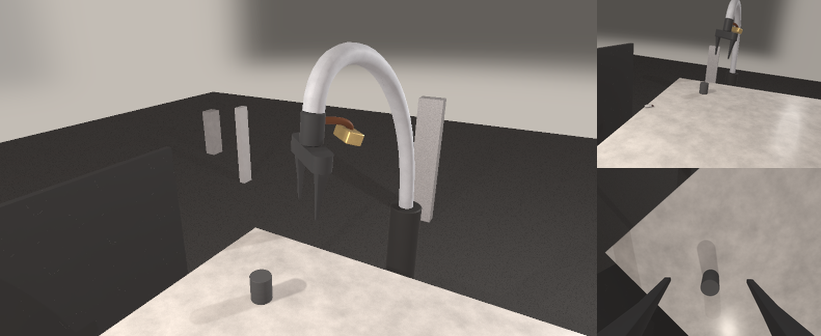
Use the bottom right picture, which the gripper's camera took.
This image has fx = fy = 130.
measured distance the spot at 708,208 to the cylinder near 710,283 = 17.5 cm
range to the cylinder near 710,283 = 30.4 cm
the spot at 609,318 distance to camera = 55.6 cm
